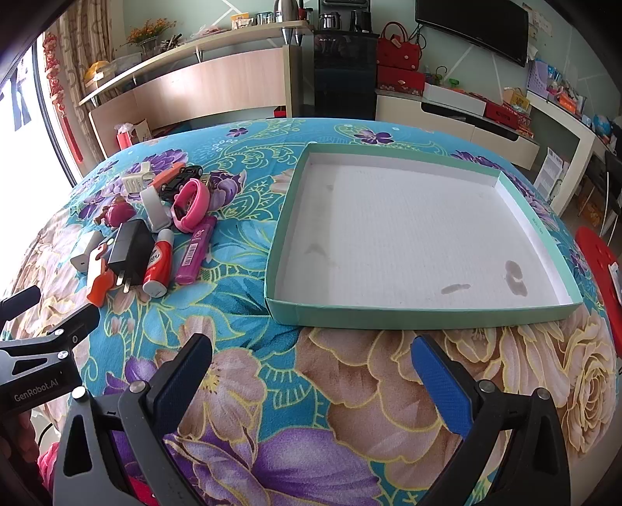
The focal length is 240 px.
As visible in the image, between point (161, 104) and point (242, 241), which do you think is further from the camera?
point (161, 104)

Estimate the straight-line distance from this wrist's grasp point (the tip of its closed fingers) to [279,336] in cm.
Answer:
3.5

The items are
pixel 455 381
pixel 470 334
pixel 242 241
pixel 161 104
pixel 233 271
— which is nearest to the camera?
pixel 455 381

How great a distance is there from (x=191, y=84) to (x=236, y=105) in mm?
365

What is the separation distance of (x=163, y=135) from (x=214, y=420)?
5.688 feet

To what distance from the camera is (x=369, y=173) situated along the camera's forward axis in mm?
276

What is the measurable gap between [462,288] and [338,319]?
0.112 metres

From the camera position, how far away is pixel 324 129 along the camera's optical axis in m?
0.368

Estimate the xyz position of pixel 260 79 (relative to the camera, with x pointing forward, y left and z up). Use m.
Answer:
(1.072, 0.293, 1.122)

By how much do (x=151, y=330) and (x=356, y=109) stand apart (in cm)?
134.3

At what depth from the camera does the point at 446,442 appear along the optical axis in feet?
0.325

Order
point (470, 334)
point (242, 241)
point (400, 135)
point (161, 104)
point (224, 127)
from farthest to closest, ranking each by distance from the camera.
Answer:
point (161, 104) > point (224, 127) > point (400, 135) > point (242, 241) > point (470, 334)

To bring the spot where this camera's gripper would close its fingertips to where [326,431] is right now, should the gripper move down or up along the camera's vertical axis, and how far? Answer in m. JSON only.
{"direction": "down", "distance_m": 0.058}

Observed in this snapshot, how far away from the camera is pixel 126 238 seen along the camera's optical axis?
17.0 cm

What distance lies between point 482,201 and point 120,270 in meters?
0.412

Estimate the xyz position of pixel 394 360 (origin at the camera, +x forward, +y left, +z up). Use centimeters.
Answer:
(13.9, -5.5, -6.0)

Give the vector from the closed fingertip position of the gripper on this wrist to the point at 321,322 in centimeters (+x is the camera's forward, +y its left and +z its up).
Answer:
(1.8, -0.6, 0.2)

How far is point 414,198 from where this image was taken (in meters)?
0.242

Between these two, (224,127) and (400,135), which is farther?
(224,127)

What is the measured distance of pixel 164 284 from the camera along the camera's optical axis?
0.558 ft

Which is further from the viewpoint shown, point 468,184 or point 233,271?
point 468,184

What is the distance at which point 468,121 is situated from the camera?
3.320ft

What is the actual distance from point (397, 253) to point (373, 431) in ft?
0.458

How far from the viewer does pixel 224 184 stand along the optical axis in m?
0.285

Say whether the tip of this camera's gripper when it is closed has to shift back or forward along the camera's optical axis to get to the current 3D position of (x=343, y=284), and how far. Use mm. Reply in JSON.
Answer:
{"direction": "forward", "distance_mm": 48}

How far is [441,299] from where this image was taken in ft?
0.533

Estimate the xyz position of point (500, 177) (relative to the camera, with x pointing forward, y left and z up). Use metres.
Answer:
(0.251, -0.283, 0.134)
